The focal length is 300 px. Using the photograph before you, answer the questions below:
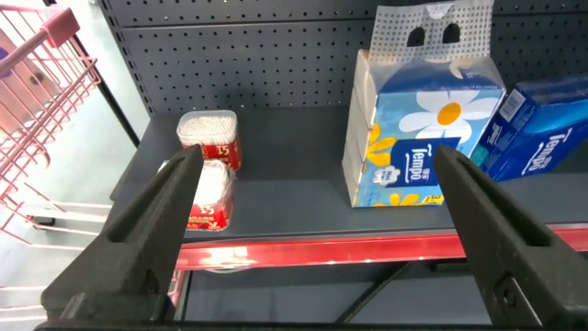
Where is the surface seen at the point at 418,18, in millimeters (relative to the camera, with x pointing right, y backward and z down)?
(126, -299, -144)

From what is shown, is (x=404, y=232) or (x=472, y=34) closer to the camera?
(x=472, y=34)

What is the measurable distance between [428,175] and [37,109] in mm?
578

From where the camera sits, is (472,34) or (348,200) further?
(348,200)

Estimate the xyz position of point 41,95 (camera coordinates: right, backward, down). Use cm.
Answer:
(-39.0, -46.9, -10.7)

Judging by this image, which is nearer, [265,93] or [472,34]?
[472,34]

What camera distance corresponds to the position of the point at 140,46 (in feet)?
1.697

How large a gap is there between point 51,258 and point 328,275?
2.718 ft

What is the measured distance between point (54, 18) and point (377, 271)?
2.740ft

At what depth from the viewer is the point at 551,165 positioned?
1.564 feet

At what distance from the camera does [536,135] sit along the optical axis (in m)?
0.401

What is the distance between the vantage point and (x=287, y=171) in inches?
19.67

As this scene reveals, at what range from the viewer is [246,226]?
43.1 cm

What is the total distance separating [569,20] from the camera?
50.9 cm

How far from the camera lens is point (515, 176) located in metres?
0.475

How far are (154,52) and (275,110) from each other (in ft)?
0.783

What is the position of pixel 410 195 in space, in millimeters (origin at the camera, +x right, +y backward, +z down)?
(167, -425, 45)

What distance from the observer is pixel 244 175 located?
0.496m

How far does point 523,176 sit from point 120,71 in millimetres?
1823

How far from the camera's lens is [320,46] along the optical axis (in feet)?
1.729

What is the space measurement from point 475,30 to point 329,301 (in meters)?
0.661

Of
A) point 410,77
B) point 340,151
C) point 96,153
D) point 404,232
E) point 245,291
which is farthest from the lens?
point 96,153

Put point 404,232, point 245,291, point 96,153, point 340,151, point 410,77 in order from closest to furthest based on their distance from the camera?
1. point 410,77
2. point 404,232
3. point 340,151
4. point 245,291
5. point 96,153
